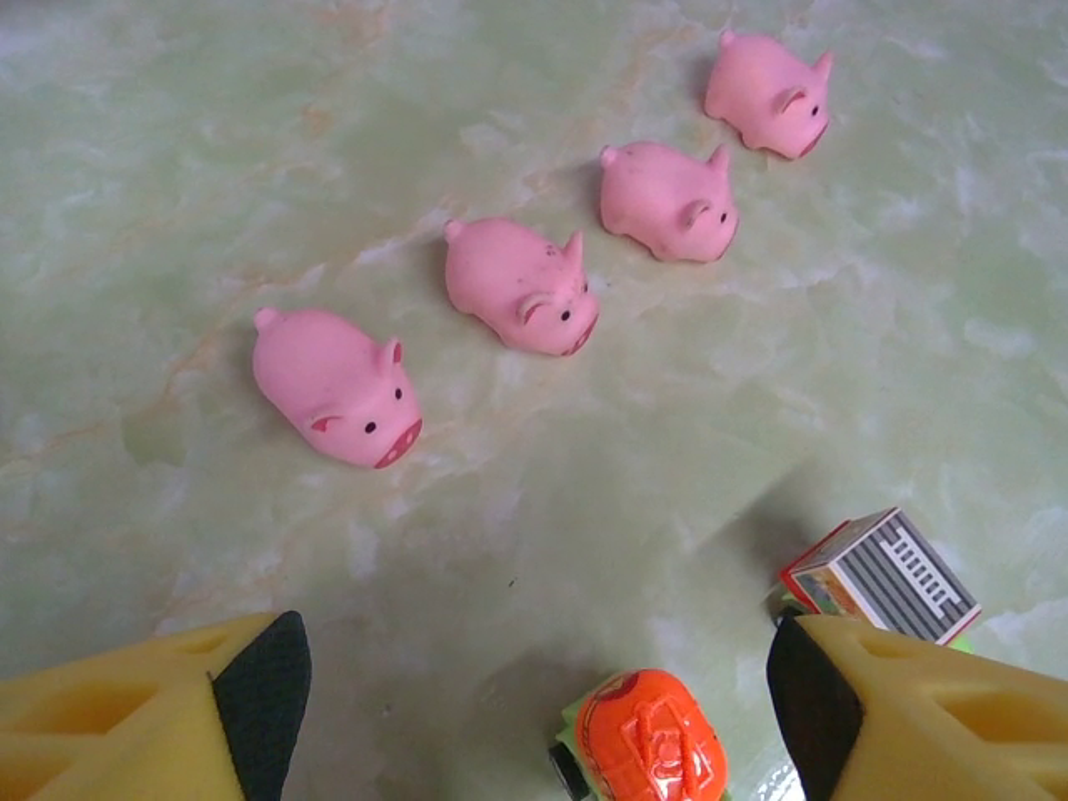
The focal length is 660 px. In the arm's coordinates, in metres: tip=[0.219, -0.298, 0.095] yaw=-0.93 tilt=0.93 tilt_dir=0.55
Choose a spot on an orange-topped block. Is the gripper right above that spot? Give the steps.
Orange-topped block: pixel (651, 770)
Where the gripper would land: (501, 641)
Offset right in the picture ≈ 0.029 m
Offset up in the picture ≈ -0.025 m
Picture right, in the arm's axes = (cos(yaw), sin(yaw)) = (cos(-0.93), sin(-0.93)) = (0.598, -0.802)
Picture up, in the arm's axes = (-sin(yaw), cos(yaw)) = (0.802, 0.598)
Move = offset right × picture right + offset up × picture up = 0.029 × (0.598, -0.802) + (-0.025) × (0.802, 0.598) = (-0.003, -0.038) m
Goal = tip + move = (0.219, -0.298) + (-0.003, -0.038) = (0.216, -0.336) m
Distance to move = √((-0.003)² + (-0.038)²) = 0.038 m
Lined up (within 0.02 m)? 0.038 ≥ 0.02, so no
